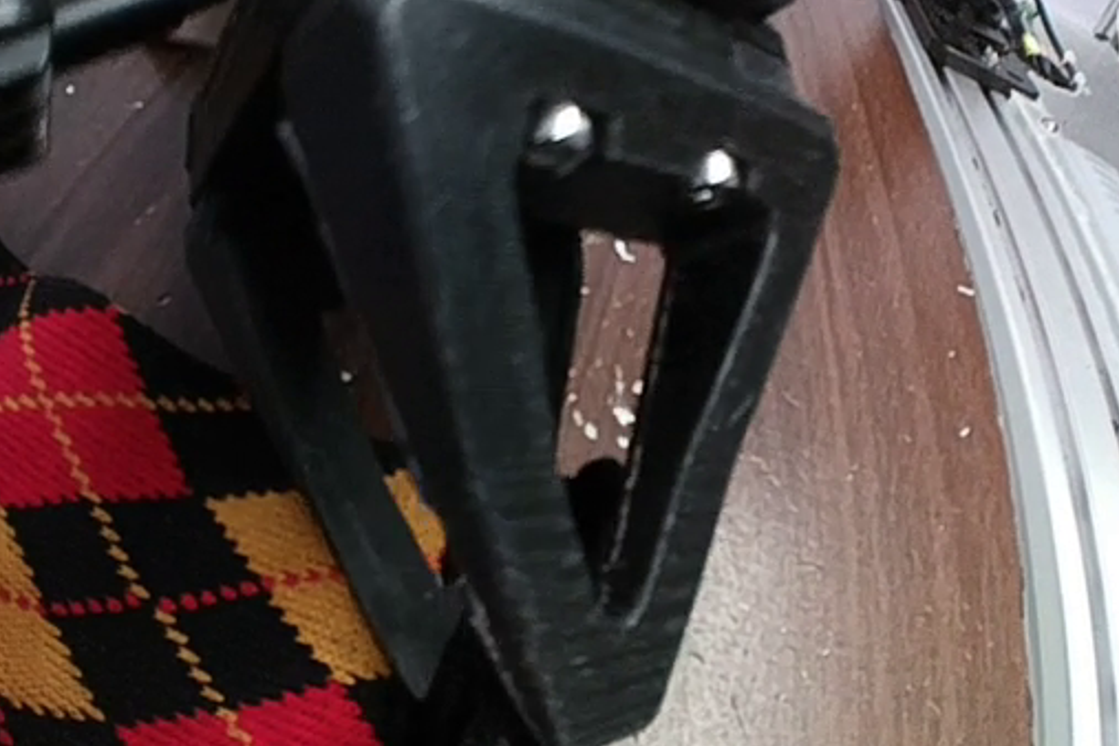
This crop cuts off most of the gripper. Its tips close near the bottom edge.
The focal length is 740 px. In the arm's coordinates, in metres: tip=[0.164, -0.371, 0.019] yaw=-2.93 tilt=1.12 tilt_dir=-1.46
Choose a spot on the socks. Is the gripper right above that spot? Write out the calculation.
Socks: at (60, 480)
Spot straight below the gripper: (525, 743)
Offset right in the picture ≈ -0.074 m
Offset up in the picture ≈ 0.030 m
Picture right, in the arm's axes = (cos(yaw), sin(yaw)) = (cos(-2.93), sin(-2.93)) = (-0.978, -0.210)
Picture up, in the arm's axes = (-sin(yaw), cos(yaw)) = (0.210, -0.978)
Move = offset right · picture right + offset up · picture up = -0.074 · (-0.978, -0.210) + 0.030 · (0.210, -0.978) = (0.079, -0.014) m
Target = tip + move = (0.164, -0.371) + (0.079, -0.014) = (0.243, -0.385) m
Length of the move = √(0.079² + (-0.014)²) = 0.080 m
Lined up (within 0.02 m)? 0.080 ≥ 0.02, so no
